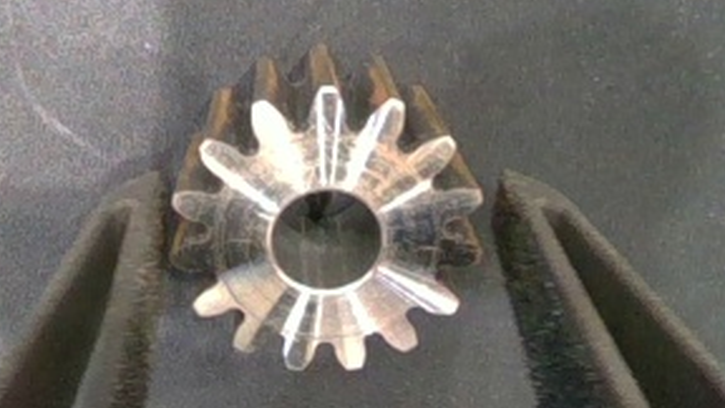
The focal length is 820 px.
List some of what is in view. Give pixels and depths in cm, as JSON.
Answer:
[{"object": "gear", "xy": [315, 222], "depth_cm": 11.4}]

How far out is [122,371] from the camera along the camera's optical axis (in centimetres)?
8.4

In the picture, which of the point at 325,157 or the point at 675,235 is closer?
the point at 325,157

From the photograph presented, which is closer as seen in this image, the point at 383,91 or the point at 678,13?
the point at 383,91

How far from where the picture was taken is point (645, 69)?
0.132 metres

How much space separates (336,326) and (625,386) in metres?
0.040

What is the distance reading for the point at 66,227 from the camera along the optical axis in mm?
133

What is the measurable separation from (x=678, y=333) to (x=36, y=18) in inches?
3.82

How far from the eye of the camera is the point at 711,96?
0.135 m

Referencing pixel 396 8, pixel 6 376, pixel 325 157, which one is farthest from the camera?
pixel 396 8

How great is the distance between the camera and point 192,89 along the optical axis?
12.6 centimetres

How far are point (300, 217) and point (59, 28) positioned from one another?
0.157 ft

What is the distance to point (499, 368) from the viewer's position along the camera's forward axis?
152 mm

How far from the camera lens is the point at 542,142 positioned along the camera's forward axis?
135 millimetres

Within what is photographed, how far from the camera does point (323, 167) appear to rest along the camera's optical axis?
0.103 meters

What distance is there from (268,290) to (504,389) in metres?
0.064

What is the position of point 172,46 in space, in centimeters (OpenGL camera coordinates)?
(-2.9, 2.4, -12.3)

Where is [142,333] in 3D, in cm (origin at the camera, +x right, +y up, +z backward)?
(-2.7, -1.6, -9.5)
